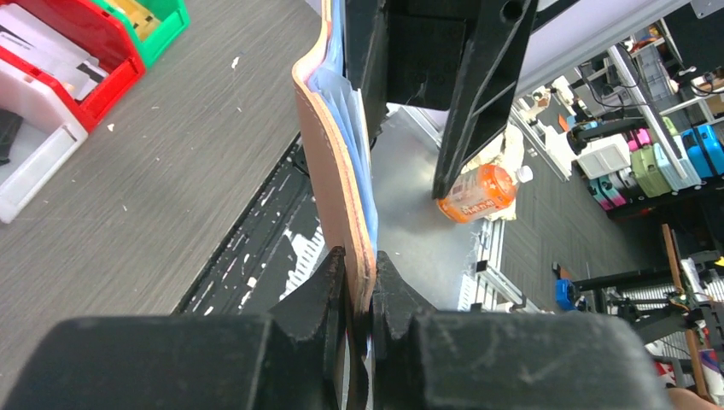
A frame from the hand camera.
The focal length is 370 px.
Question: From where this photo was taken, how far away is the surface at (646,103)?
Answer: about 82.5 cm

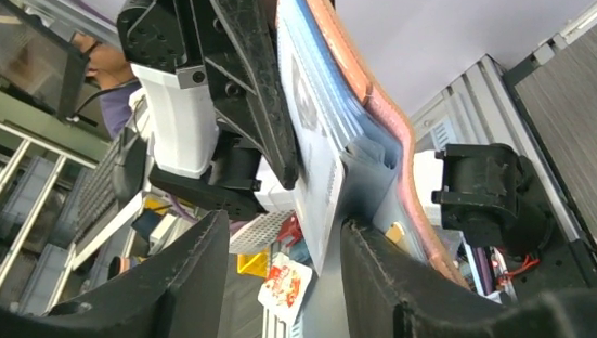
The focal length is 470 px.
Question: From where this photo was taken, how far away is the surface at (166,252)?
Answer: about 10.4 cm

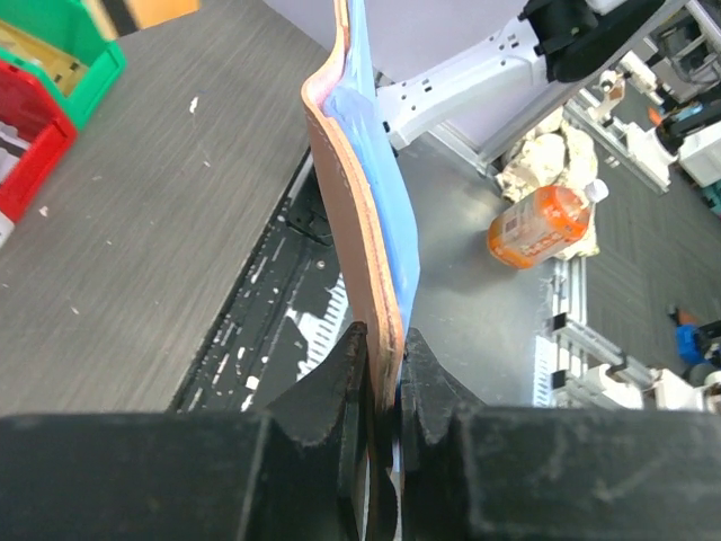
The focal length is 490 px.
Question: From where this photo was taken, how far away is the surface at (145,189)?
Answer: about 54.8 cm

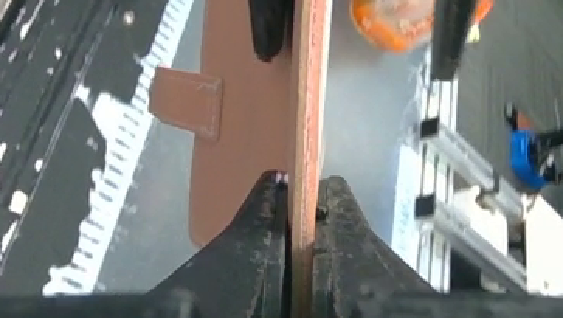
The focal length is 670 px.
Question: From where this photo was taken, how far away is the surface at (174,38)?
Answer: about 57.7 cm

